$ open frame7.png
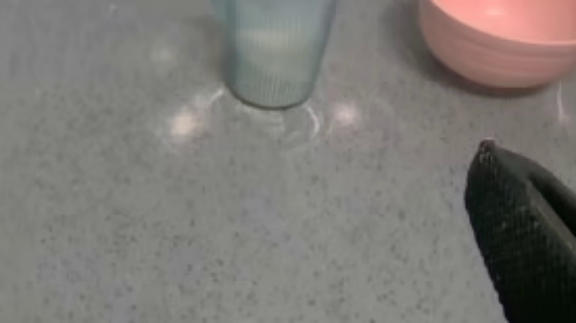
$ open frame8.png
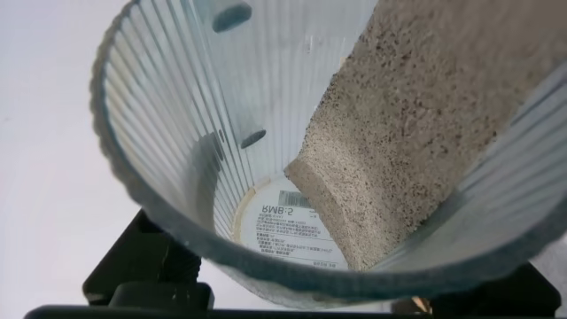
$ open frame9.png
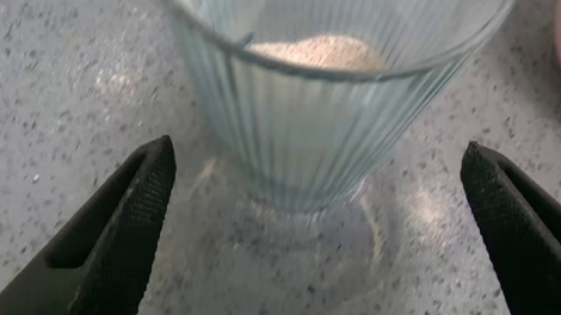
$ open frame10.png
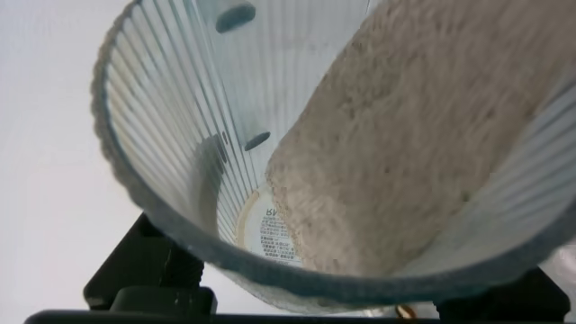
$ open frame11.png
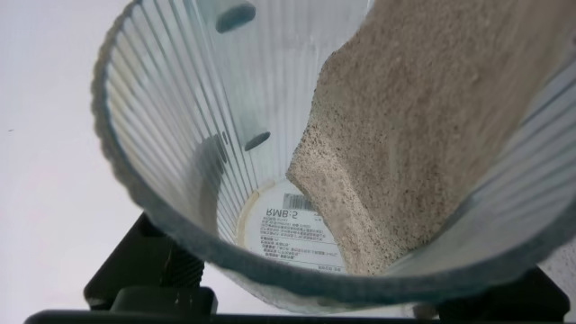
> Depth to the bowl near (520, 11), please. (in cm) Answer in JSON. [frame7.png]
{"estimate_cm": 61.0}
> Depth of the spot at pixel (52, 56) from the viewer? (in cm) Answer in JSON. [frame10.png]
{"estimate_cm": 33.7}
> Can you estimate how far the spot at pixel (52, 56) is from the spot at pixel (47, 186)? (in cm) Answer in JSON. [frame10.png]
{"estimate_cm": 16.0}
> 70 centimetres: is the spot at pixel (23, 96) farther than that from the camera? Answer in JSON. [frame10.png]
{"estimate": false}
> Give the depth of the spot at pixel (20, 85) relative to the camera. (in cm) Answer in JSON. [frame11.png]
{"estimate_cm": 34.5}
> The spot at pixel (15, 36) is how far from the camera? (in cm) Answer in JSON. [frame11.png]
{"estimate_cm": 35.0}
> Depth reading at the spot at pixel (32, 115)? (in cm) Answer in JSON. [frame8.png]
{"estimate_cm": 33.6}
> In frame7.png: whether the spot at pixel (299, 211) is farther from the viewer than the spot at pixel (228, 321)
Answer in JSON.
{"estimate": true}
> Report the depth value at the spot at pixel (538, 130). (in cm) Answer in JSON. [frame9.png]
{"estimate_cm": 19.1}
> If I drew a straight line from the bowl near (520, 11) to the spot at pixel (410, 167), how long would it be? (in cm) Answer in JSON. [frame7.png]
{"estimate_cm": 19.3}
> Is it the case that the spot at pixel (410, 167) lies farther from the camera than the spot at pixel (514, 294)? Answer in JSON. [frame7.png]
{"estimate": true}
